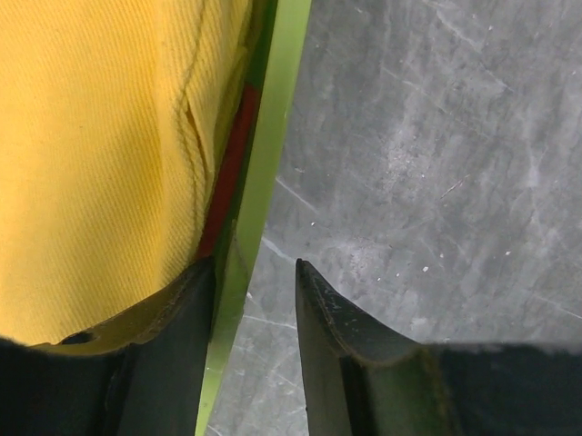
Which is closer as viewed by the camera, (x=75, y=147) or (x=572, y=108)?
(x=75, y=147)

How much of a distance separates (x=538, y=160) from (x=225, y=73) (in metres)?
0.166

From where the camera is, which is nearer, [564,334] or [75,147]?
[75,147]

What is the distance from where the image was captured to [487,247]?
0.709ft

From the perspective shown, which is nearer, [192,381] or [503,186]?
[192,381]

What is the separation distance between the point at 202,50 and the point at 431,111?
124mm

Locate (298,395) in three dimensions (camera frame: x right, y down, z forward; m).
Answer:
(0.005, 0.114, 0.250)

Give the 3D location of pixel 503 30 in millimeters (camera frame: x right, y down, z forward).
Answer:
(94, -83, 178)

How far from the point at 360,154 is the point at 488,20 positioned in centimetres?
8.0

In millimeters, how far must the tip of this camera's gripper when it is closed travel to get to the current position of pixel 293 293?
80

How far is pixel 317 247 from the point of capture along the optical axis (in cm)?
21.3

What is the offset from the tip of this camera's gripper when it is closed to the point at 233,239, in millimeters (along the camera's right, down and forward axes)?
(-5, -11, -18)

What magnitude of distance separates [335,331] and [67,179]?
0.100 metres

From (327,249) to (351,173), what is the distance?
0.043 m

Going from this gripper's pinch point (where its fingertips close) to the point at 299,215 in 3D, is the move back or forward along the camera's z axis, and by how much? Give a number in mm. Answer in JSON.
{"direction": "forward", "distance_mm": 58}

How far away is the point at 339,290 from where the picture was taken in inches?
8.77

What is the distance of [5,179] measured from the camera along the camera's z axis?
13.1 cm

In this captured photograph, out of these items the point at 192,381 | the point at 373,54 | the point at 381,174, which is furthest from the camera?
the point at 381,174

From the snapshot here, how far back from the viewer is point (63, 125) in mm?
126

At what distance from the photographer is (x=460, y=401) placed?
1.33 inches

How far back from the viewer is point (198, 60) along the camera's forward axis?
0.346ft

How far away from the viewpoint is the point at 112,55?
12.5 centimetres

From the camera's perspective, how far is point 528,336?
23.8 centimetres

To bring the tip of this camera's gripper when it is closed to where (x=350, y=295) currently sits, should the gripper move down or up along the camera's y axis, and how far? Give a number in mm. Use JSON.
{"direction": "down", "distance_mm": 26}

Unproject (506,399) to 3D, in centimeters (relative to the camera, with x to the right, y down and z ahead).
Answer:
(1.7, 1.4, 3.1)

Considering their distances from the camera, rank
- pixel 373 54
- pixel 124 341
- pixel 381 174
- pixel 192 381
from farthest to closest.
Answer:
pixel 381 174, pixel 373 54, pixel 192 381, pixel 124 341

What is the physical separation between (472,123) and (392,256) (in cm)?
7.7
